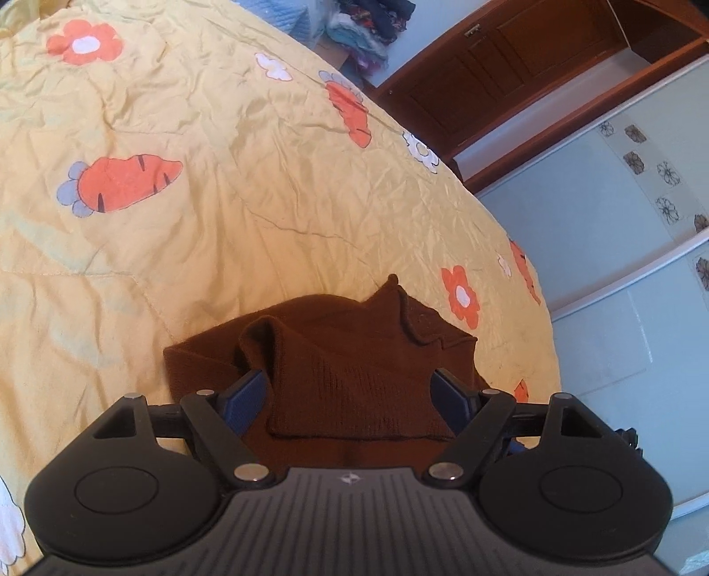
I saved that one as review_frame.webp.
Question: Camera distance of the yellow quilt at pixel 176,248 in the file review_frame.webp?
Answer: 199mm

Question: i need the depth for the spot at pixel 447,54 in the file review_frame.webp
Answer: 1787mm

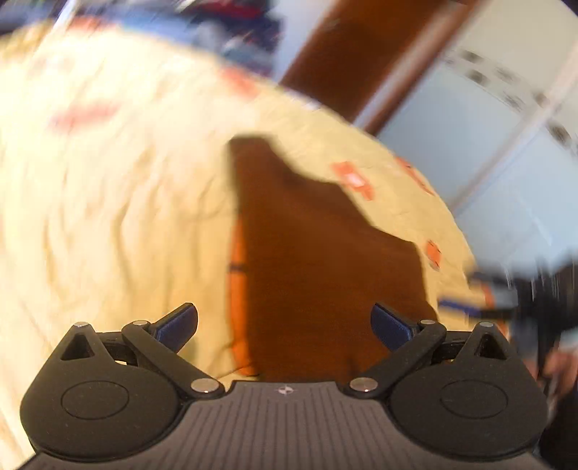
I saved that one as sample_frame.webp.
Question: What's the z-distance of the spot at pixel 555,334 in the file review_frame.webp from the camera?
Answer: 976mm

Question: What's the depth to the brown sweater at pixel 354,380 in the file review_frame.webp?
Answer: 235mm

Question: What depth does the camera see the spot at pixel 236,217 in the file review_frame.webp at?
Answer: 244mm

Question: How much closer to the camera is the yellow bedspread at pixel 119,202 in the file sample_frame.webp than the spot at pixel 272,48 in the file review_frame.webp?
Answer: 203mm

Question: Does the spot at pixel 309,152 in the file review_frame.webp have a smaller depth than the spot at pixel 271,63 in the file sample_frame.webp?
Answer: yes

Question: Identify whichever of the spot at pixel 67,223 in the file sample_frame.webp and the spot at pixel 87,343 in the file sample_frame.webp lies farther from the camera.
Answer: the spot at pixel 67,223 in the file sample_frame.webp

